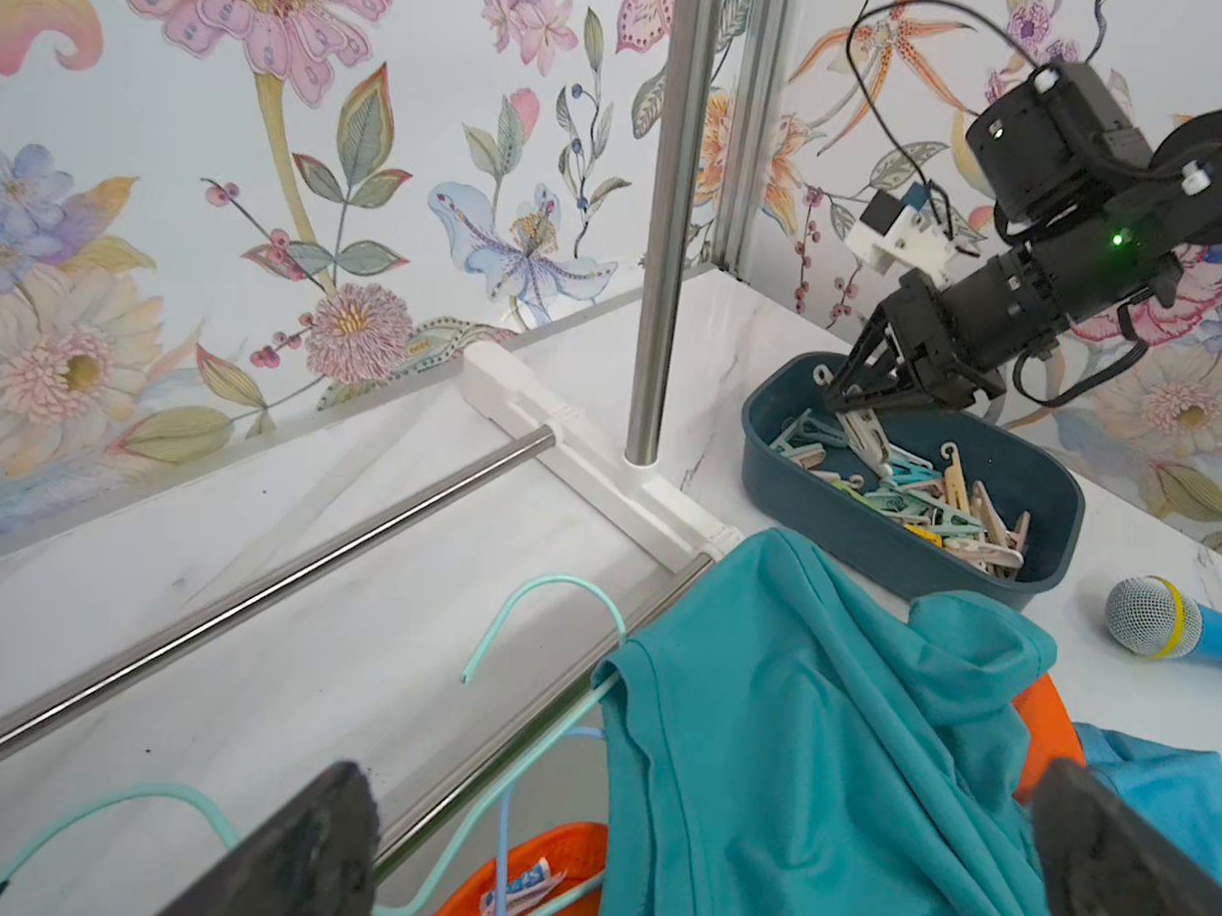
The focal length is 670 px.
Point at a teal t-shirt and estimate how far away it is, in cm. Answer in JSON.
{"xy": [825, 882], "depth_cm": 22.0}
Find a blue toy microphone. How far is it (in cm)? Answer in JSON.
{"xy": [1165, 624], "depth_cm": 44.5}
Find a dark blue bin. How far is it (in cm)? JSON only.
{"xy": [1005, 462], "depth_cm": 53.8}
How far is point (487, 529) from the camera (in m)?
0.465
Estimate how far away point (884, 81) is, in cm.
69.3
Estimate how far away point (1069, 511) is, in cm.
49.3
